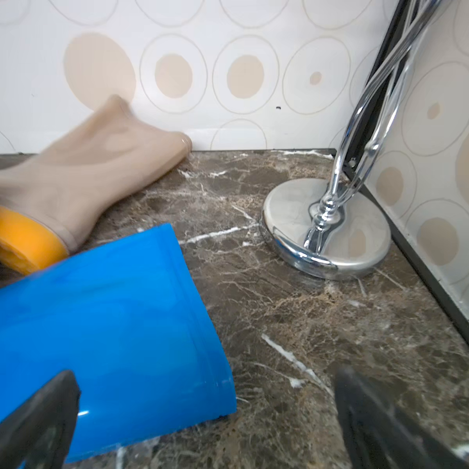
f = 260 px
If the beige boot at pixel (54, 192) is the target, is a rightward correction in the camera view the wrong move? -> yes
If this image were split down the middle into two tiles, which tile would lack the beige boot at pixel (54, 192), right or left? -> right
